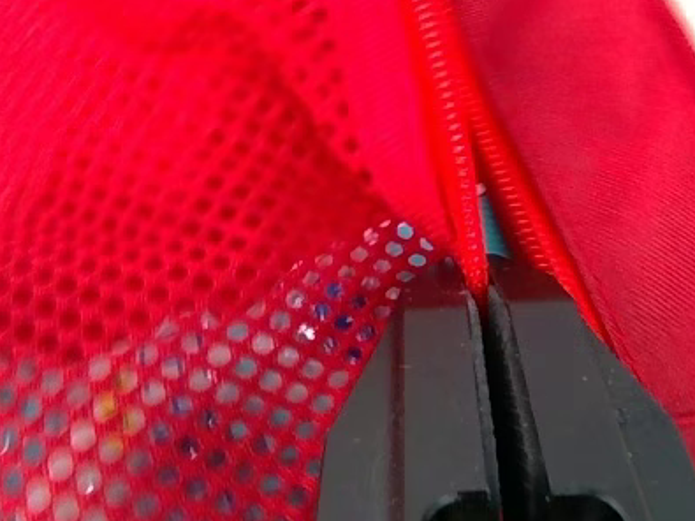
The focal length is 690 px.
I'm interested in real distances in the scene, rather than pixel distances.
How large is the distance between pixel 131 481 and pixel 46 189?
5.5 cm

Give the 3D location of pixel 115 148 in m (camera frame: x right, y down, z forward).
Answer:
(-0.041, -0.020, 0.124)

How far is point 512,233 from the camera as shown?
0.101 m

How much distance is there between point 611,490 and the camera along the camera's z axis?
5.8cm

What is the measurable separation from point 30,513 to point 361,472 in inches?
2.86

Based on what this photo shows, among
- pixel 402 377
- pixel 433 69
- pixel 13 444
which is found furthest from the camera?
pixel 13 444

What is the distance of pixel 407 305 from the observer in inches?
3.05

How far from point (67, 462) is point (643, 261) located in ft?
0.319

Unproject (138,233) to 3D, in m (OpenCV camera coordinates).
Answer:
(-0.035, -0.005, 0.120)

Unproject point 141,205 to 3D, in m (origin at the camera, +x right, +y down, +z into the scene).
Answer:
(-0.035, -0.010, 0.120)

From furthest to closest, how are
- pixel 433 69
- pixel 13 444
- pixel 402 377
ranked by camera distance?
1. pixel 13 444
2. pixel 433 69
3. pixel 402 377

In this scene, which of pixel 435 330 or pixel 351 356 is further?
pixel 351 356

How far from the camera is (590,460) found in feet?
0.197

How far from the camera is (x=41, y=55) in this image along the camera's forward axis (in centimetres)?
13.7

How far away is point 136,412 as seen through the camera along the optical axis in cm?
11.1

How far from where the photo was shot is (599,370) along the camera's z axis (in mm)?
67

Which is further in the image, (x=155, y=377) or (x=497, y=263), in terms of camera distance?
(x=155, y=377)

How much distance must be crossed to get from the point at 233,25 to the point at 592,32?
0.223 feet

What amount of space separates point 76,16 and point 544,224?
9.8 cm

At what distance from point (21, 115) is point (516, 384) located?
11.1 cm

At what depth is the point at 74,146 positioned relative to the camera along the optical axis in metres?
0.128

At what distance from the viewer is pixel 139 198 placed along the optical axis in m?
0.121

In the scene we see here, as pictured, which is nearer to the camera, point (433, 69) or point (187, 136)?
point (433, 69)
